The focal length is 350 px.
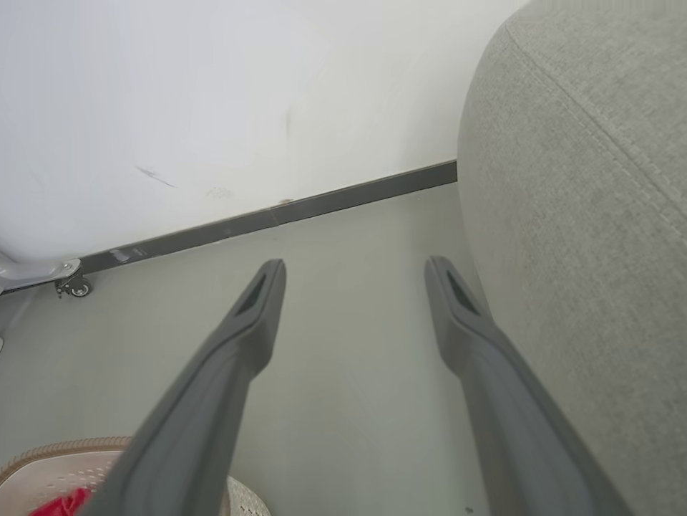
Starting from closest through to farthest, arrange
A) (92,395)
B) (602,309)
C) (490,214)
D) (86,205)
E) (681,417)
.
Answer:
(681,417), (602,309), (490,214), (92,395), (86,205)

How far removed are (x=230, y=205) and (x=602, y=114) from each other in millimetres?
609

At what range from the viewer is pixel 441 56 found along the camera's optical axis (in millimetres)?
481

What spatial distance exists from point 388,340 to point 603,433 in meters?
0.342

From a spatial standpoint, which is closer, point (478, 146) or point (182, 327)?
point (478, 146)

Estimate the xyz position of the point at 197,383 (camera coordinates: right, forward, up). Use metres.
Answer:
(-0.028, 0.069, -0.024)

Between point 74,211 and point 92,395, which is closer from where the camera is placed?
point 92,395

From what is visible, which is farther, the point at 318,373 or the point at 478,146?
the point at 318,373

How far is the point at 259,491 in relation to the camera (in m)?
0.402

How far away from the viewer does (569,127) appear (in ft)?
0.561

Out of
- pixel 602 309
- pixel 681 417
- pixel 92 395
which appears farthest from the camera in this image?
pixel 92 395

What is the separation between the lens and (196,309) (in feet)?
2.034

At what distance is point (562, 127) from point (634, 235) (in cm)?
7.1

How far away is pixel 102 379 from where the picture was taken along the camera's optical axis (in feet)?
1.890

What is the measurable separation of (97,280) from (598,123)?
0.897 m

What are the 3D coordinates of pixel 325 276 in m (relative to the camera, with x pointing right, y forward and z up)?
(-0.030, 0.587, -0.031)

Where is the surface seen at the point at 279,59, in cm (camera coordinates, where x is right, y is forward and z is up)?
(-8.7, 47.6, 26.9)

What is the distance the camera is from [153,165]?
1.947 feet

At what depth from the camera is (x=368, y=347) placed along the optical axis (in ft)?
1.585

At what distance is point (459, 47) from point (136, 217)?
631 mm

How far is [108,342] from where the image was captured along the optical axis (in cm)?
62.7

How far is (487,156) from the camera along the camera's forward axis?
0.835ft

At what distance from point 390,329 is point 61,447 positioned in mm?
385
